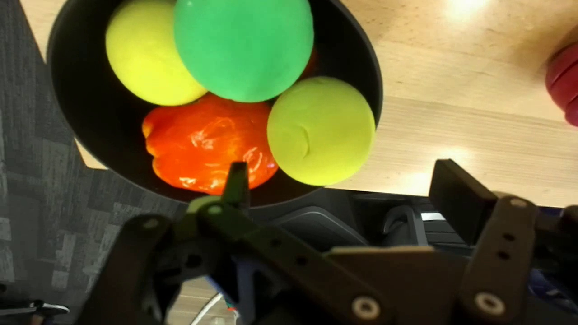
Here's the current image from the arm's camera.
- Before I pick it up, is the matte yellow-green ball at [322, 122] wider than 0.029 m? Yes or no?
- yes
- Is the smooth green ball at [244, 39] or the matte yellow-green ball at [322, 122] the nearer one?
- the smooth green ball
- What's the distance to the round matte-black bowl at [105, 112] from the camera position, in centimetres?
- 19.5 cm
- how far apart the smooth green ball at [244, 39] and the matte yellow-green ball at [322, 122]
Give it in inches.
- 2.2 in
